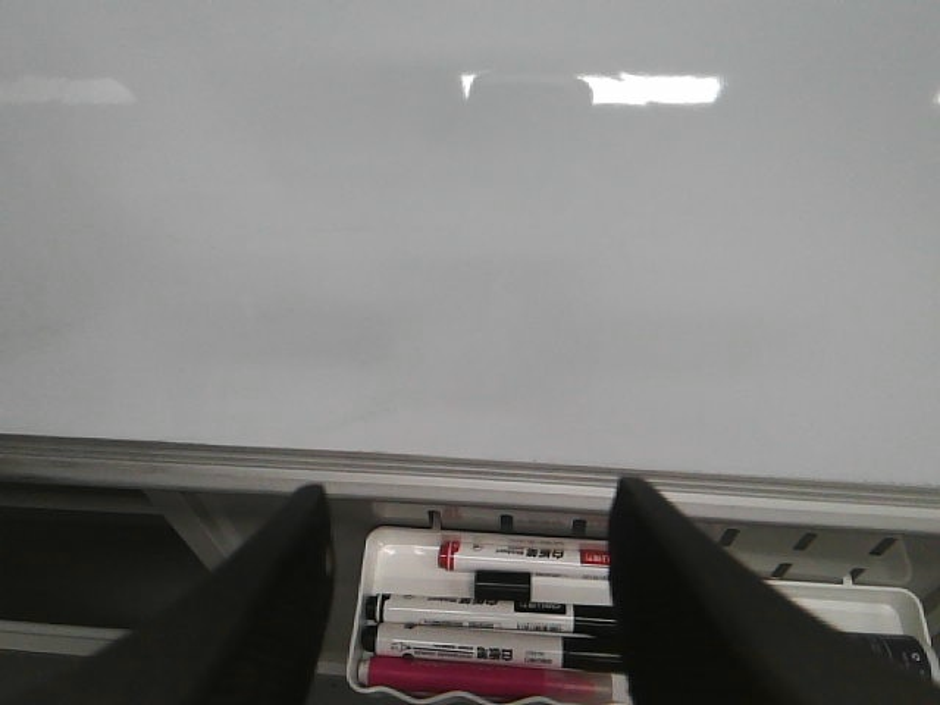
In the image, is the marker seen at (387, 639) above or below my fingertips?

below

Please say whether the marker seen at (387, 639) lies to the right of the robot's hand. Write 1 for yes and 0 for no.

0

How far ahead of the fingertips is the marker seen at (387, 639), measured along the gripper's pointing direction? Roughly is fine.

~21 cm

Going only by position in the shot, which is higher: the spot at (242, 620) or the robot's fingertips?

the robot's fingertips

